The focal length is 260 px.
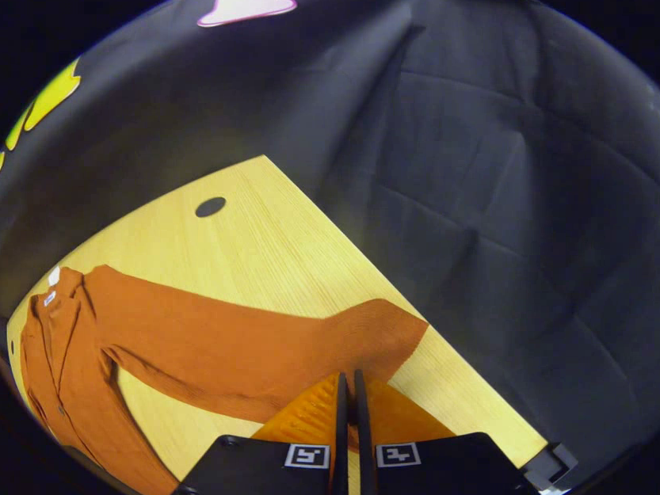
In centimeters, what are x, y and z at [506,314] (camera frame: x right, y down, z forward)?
(43.6, 18.2, 50.0)

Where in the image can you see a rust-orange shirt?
[66,372]

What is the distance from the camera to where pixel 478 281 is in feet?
1.774

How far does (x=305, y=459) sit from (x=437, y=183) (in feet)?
1.928

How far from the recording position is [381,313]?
203 mm

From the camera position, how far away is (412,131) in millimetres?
507

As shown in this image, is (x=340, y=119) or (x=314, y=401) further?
(x=340, y=119)

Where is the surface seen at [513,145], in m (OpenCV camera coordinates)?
(0.331, -0.227, 0.346)

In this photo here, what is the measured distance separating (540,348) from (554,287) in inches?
8.26

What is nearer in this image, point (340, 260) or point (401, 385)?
point (401, 385)

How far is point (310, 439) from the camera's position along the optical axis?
0.070m

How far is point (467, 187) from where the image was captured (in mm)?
472

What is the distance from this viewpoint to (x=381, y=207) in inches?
27.16

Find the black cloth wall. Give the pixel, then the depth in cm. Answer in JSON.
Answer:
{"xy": [516, 214], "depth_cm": 40.3}

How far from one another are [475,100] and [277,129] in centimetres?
40.4

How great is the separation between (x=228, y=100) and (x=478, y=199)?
1.772 feet

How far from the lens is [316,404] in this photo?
3.91 inches

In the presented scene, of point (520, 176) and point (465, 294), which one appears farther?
point (465, 294)

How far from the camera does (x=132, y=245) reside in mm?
341
